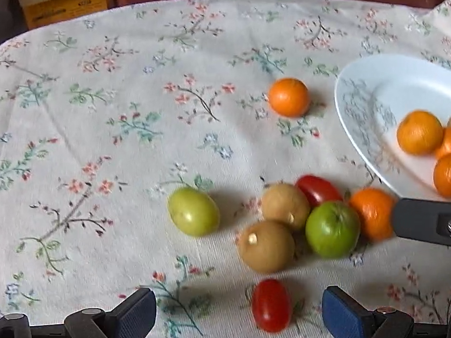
width of the small orange at column 288, row 94? Reply in plain English.
=> The real width of the small orange at column 288, row 94 is roughly 30 mm.
How broad is the small red tomato at column 269, row 303? Reply in plain English.
=> A grasp on the small red tomato at column 269, row 303 requires a jaw opening of about 19 mm.
To pick up the green apple at column 333, row 226, how wide is it across? Reply in plain English.
=> The width across the green apple at column 333, row 226 works out to 28 mm.
Report the depth value at the green apple at column 333, row 226. Reply in plain English.
=> The green apple at column 333, row 226 appears at a camera distance of 174 mm.
